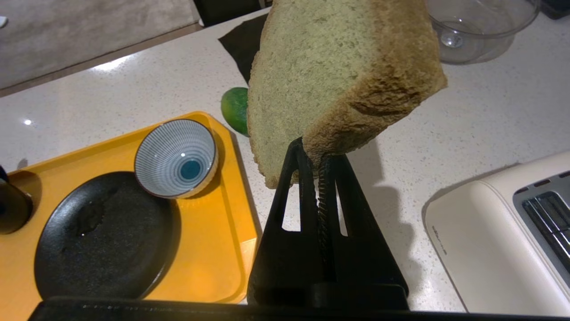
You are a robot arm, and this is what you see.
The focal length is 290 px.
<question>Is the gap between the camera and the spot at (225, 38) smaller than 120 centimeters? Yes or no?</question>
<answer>yes</answer>
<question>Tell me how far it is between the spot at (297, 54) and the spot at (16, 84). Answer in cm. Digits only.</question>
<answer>235.0</answer>
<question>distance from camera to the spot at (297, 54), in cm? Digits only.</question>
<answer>12.8</answer>
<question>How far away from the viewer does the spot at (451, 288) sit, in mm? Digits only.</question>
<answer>335</answer>
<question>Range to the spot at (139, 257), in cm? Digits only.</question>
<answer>38.9</answer>
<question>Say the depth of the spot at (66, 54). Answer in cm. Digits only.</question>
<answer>180.2</answer>
